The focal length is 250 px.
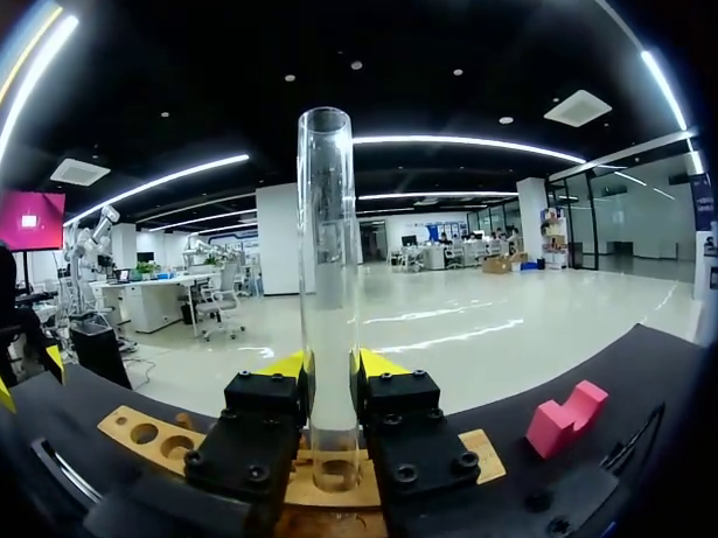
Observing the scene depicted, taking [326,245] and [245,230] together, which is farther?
[245,230]

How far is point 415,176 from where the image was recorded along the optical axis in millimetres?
5102

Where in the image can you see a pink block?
[565, 419]

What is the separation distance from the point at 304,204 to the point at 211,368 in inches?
90.65

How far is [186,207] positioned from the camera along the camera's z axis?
15.108 ft

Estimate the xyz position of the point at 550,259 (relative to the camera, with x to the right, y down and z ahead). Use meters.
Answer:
(4.623, -0.182, 4.611)

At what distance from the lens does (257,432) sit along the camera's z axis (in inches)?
2.44

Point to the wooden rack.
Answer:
[144, 431]

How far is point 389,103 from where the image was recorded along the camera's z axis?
107.87 inches

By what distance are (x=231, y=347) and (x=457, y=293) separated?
3.452 m

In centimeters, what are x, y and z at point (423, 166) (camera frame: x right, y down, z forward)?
(135.9, -211.0, 468.8)

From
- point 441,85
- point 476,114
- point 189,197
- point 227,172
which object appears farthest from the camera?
point 189,197

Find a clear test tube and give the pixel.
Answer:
(328, 272)

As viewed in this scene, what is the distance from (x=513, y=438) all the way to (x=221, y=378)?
2063 mm

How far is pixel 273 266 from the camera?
15.828ft

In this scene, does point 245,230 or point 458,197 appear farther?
point 458,197

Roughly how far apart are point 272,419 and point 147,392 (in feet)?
6.890

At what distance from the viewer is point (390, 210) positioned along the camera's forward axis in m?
5.404

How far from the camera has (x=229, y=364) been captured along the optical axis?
1893mm

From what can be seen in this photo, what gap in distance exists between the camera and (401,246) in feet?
18.116
